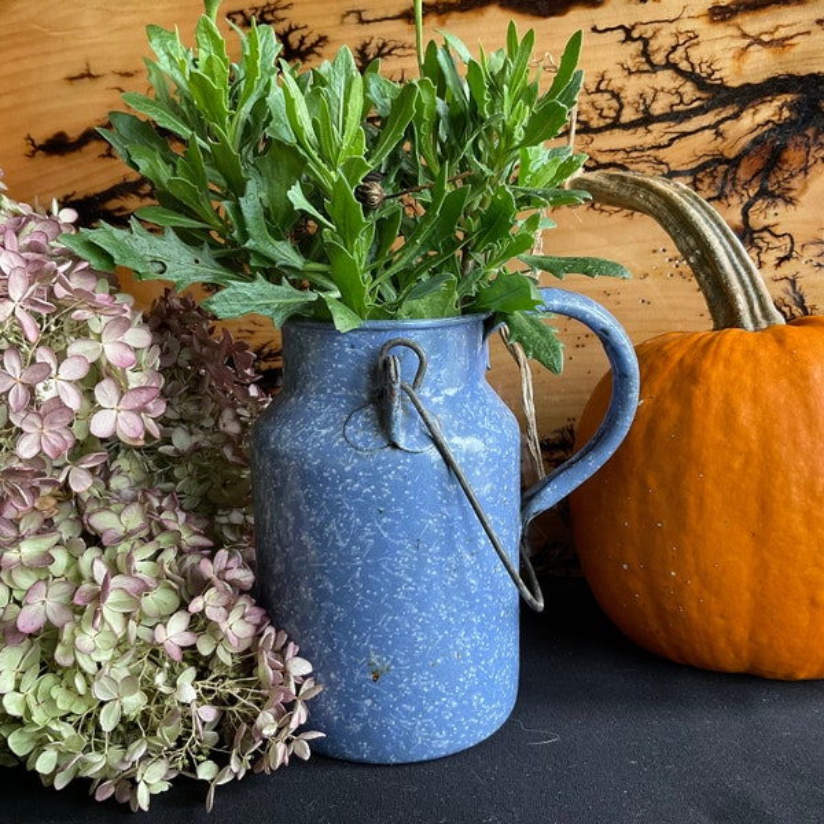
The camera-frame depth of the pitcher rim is 60.2 cm.
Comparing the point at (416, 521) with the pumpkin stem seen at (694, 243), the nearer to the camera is the point at (416, 521).
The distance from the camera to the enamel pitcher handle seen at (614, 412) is 65.8 cm.
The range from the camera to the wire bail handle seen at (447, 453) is 60.2 cm.
